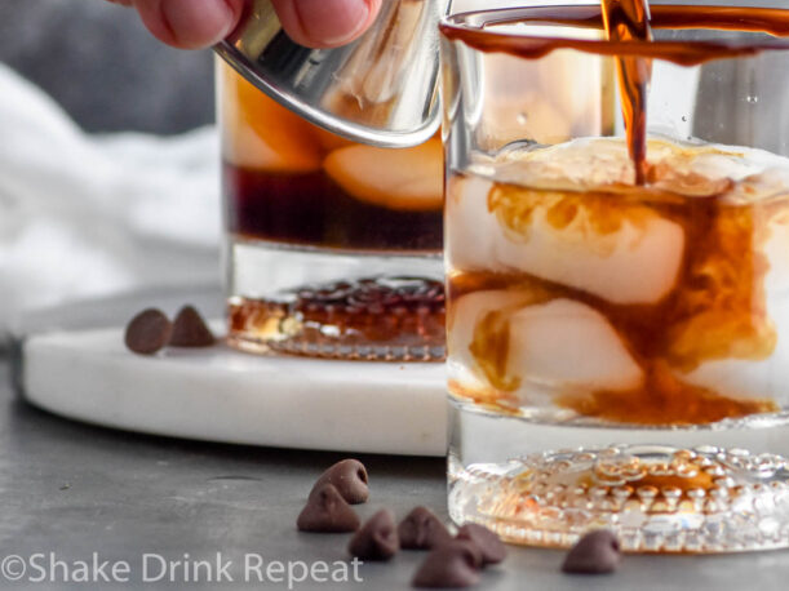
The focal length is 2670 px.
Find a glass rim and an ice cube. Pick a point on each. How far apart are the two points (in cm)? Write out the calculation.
Glass rim: pixel (663, 17), depth: about 53.9 cm
Ice cube: pixel (567, 248), depth: about 49.4 cm
Offset across the image: about 4.8 cm
Depth offset = 53.9 - 49.4 = 4.5 cm
Total distance = sqrt(offset across the image^2 + depth offset^2) = sqrt(4.8^2 + 4.5^2) = 6.6 cm
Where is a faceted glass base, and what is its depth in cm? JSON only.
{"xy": [656, 500], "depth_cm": 49.3}
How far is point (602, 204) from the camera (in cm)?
49.4
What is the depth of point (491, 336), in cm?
50.2
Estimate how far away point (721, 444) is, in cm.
49.4
